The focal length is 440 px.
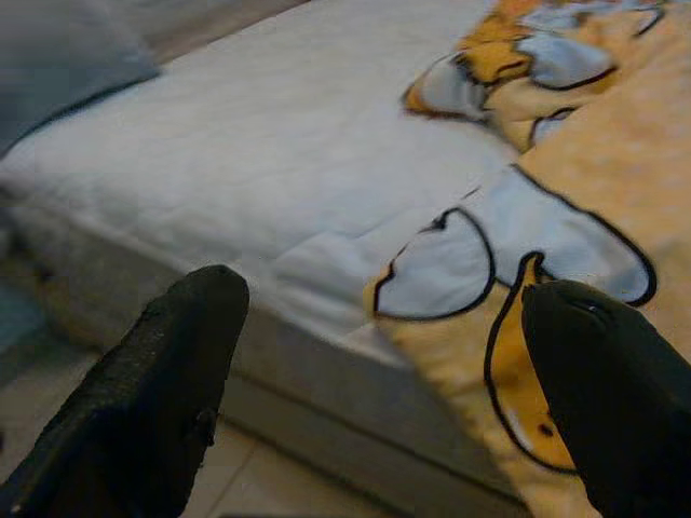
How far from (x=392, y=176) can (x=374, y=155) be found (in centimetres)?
5.5

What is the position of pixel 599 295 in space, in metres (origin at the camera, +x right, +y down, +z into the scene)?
(0.048, 0.007, 0.083)

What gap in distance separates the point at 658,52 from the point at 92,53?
0.943m

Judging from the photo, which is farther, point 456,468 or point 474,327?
point 456,468

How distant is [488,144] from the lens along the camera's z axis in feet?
1.621

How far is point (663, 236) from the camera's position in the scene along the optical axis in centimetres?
30.0

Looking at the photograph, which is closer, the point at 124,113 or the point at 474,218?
the point at 474,218

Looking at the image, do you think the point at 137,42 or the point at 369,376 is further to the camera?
the point at 137,42

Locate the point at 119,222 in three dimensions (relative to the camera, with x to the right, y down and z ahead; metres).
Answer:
(-0.330, -0.053, 0.622)

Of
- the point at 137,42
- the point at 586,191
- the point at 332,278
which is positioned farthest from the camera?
the point at 137,42

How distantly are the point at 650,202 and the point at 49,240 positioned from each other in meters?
0.906

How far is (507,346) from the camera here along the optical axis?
344 millimetres

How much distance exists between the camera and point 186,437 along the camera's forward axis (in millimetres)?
70

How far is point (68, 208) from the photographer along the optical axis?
0.681m

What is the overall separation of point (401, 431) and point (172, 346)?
0.496m

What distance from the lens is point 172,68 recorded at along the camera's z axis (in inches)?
39.63

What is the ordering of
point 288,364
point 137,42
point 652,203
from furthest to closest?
point 137,42
point 288,364
point 652,203

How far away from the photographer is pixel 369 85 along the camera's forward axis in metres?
0.712

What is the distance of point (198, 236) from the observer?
54.6cm

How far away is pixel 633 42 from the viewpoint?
0.407 metres

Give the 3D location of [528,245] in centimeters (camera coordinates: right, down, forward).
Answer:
(14.3, -1.2, 35.3)

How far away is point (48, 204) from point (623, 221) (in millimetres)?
807
